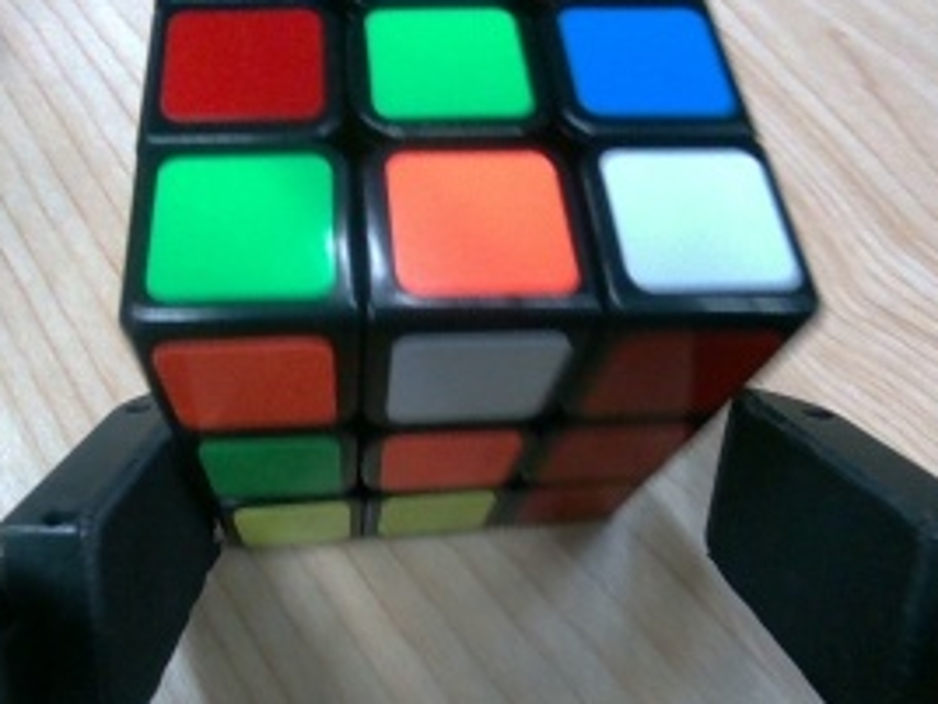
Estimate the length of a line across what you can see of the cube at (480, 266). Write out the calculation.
True size ≈ 4.9 cm
Edge pixels: (127, 266), (803, 266)
Apparent size = 803 - 127 = 676 px
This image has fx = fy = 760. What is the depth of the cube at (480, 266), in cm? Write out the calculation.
Depth = focal length · true size / apparent size = 760 · 4.9 / 676 = 5.5 cm
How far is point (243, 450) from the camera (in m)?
0.070
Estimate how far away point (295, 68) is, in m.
0.062
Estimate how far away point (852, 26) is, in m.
0.160
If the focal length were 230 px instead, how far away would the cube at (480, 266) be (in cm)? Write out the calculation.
Depth = focal length · true size / apparent size = 230 · 4.9 / 676 = 1.7 cm
